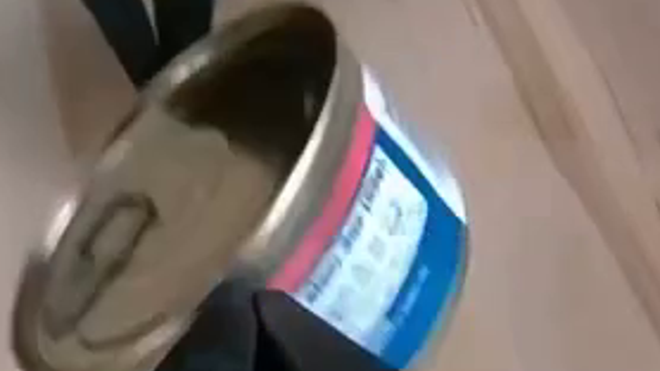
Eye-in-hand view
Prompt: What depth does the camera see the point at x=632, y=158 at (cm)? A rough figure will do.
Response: 20 cm

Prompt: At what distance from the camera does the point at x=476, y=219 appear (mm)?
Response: 199 mm

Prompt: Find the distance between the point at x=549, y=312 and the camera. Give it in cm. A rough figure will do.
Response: 19 cm

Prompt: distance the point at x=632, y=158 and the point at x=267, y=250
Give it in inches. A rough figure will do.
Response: 5 in

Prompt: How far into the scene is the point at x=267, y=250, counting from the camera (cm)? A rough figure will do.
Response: 11 cm

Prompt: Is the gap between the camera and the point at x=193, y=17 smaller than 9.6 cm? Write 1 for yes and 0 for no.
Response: 0

